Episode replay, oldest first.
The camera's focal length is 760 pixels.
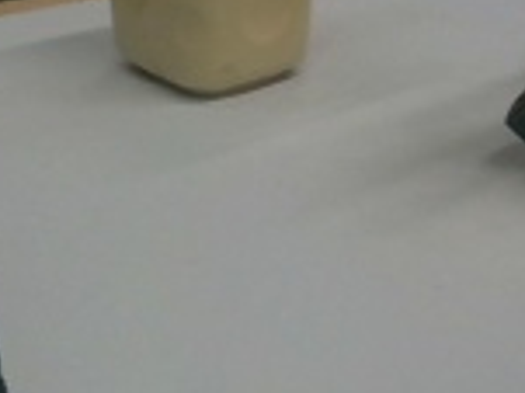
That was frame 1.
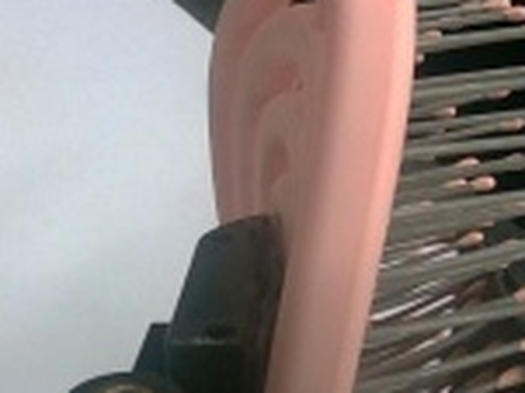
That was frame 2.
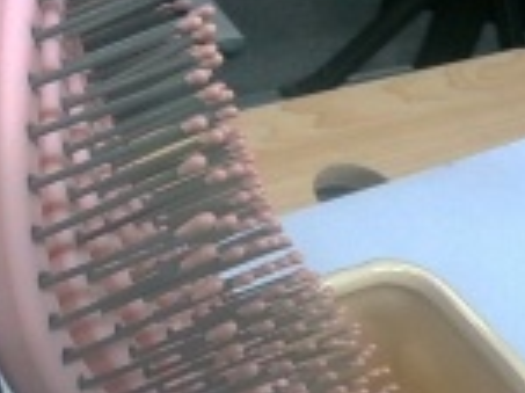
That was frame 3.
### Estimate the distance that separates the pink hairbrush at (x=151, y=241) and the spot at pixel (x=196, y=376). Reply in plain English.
The distance from the pink hairbrush at (x=151, y=241) to the spot at pixel (x=196, y=376) is 20mm.

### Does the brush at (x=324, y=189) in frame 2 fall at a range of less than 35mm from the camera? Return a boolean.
false

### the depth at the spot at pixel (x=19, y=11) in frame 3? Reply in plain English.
The z-distance from the camera to the spot at pixel (x=19, y=11) in frame 3 is 82mm.

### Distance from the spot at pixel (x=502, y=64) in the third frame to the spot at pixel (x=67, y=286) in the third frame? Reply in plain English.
Measured in 3D, the distance from the spot at pixel (x=67, y=286) in the third frame to the spot at pixel (x=502, y=64) in the third frame is 523mm.

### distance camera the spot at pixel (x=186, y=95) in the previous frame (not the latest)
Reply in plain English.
The spot at pixel (x=186, y=95) in the previous frame (not the latest) lies at roughly 432mm from the camera.

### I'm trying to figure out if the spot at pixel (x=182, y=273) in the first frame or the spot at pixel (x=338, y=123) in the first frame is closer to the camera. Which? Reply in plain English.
Depth-wise, of the spot at pixel (x=182, y=273) in the first frame and the spot at pixel (x=338, y=123) in the first frame, the nearer is the spot at pixel (x=182, y=273) in the first frame.

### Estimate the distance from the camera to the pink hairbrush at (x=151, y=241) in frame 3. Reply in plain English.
From where the picture was taken, the pink hairbrush at (x=151, y=241) in frame 3 is about 86mm away.

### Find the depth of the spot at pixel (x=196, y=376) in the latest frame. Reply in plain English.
The spot at pixel (x=196, y=376) in the latest frame appears at a camera distance of 94mm.

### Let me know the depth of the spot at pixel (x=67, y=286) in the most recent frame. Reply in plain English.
In camera coordinates, the spot at pixel (x=67, y=286) in the most recent frame has a depth of 78mm.

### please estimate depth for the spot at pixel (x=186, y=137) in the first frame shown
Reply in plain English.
The depth of the spot at pixel (x=186, y=137) in the first frame shown is 339mm.

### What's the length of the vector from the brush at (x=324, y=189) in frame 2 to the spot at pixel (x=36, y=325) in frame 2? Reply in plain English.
From the brush at (x=324, y=189) in frame 2 to the spot at pixel (x=36, y=325) in frame 2 it is 255mm.

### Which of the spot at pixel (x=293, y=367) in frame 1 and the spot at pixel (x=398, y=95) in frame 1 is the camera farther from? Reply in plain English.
Out of the spot at pixel (x=293, y=367) in frame 1 and the spot at pixel (x=398, y=95) in frame 1, the one further from the camera is the spot at pixel (x=398, y=95) in frame 1.

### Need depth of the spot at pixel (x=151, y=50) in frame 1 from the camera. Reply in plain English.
Looking through the camera, the spot at pixel (x=151, y=50) in frame 1 is about 379mm away.

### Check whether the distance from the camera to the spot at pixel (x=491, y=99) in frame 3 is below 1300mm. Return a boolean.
true

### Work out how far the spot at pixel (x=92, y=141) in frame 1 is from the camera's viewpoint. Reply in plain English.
The estimated depth of the spot at pixel (x=92, y=141) in frame 1 from the camera is 334mm.

